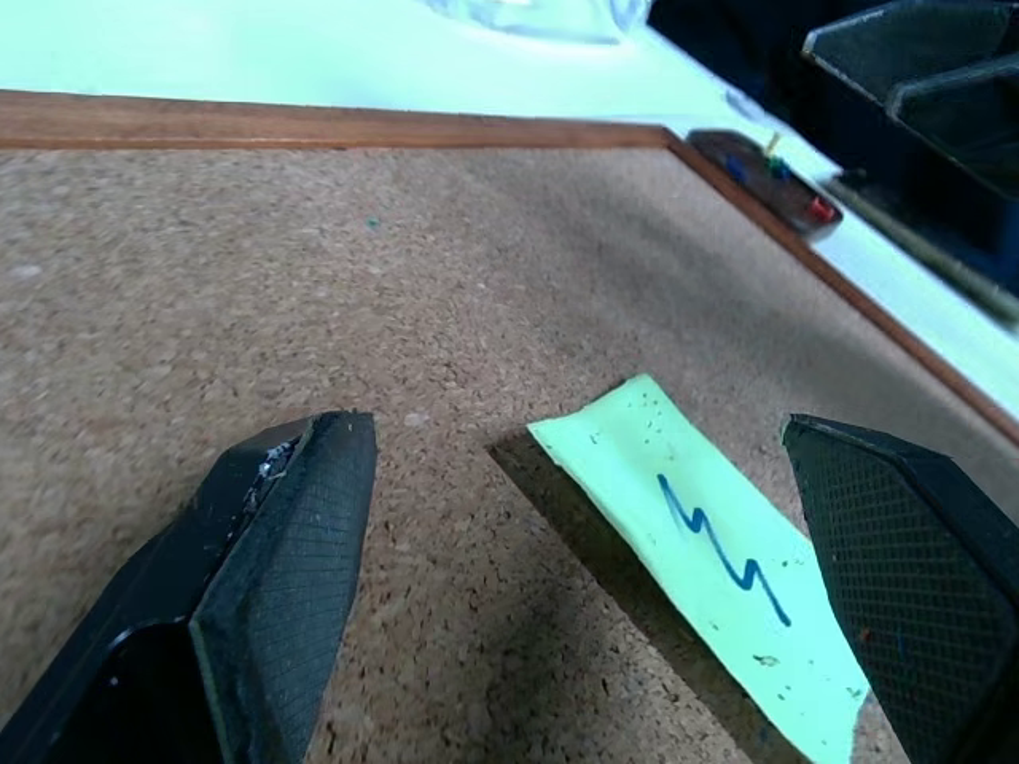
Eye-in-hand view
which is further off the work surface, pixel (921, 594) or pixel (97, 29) pixel (921, 594)
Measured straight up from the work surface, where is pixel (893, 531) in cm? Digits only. 6.5
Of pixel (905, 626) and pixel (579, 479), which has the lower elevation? pixel (579, 479)
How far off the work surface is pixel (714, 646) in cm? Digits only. 1.5
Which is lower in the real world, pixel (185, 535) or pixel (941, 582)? pixel (185, 535)
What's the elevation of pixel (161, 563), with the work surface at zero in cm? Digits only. 4.4
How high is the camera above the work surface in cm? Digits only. 10.6
